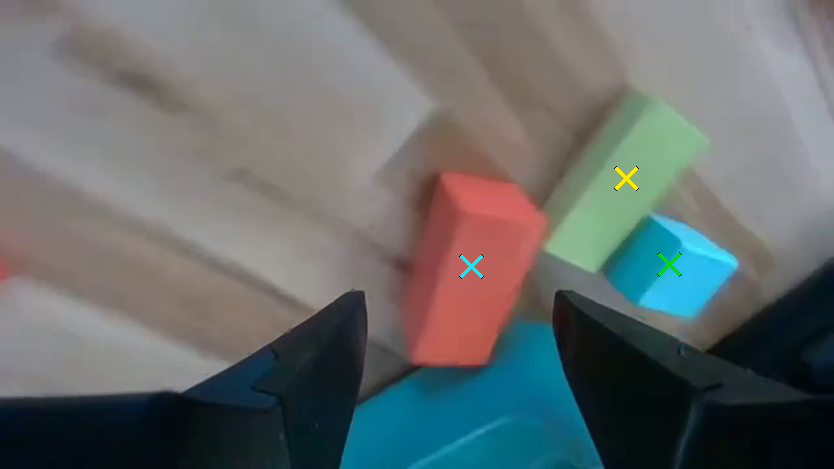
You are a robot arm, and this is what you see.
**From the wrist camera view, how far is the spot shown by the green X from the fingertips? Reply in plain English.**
Close to 9 cm.

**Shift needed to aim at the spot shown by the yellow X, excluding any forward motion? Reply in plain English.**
Translate 6 cm to the right and 2 cm up.

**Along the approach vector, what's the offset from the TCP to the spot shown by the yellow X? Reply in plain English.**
About 5 cm, forward only.

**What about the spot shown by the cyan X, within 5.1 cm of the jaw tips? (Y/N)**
Y

